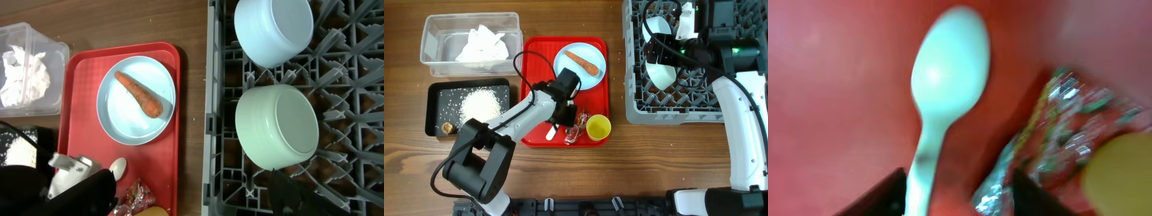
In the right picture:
The gripper's remaining advance to be level with the red shiny wrapper near [1062, 120] is 22mm.
The white spoon near [947, 66] lies roughly 54mm from the fingertips.
For the fingers to line up with the red shiny wrapper near [1062, 120], the hand should shift 57mm right.
